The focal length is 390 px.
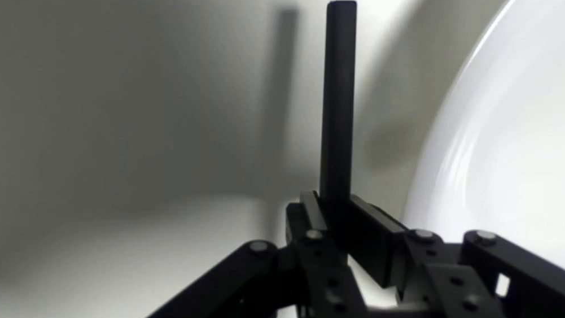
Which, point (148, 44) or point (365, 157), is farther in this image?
point (365, 157)

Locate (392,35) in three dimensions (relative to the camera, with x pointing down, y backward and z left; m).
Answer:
(-0.053, -0.170, -0.047)

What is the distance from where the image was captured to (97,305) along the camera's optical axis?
7.79 inches

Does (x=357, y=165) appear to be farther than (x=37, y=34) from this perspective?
Yes

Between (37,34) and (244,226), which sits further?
(244,226)

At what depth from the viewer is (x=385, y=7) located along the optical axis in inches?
6.52

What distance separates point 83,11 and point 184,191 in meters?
0.086

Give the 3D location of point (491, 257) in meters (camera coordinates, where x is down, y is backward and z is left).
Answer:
(0.029, -0.116, -0.061)

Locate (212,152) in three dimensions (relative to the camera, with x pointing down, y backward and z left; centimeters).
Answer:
(-0.3, -17.7, 3.2)

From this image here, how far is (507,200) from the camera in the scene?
208 mm

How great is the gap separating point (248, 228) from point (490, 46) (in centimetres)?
13.6

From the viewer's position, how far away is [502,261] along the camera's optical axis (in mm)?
113

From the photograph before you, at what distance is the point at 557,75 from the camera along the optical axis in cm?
18.5

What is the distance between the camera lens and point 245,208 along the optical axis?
0.622ft

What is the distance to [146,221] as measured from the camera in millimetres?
184

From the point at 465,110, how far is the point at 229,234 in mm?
126

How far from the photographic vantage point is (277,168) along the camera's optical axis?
18.5 centimetres

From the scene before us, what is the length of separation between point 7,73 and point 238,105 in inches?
3.72

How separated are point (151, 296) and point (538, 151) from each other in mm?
211

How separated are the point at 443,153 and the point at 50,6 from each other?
18.1cm

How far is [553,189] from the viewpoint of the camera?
210 millimetres
